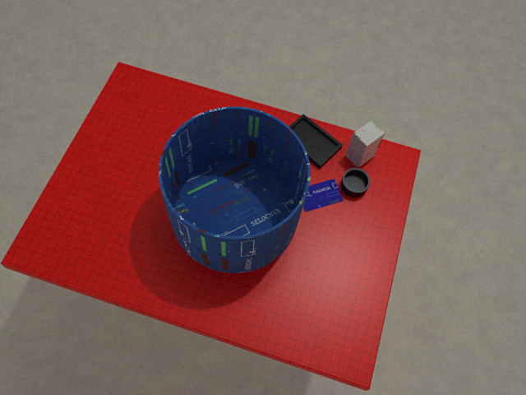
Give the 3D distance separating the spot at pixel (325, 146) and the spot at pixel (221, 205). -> 259 mm.
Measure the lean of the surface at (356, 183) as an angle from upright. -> 90 degrees.
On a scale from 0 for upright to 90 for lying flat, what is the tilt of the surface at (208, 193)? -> 90 degrees.
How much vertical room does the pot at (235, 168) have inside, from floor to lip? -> 177 mm.
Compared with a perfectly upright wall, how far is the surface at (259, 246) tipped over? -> 0 degrees.
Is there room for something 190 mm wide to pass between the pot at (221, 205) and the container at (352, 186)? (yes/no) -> No.
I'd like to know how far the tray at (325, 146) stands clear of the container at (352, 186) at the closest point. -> 48 mm.
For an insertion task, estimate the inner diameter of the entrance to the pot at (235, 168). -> 249 mm.
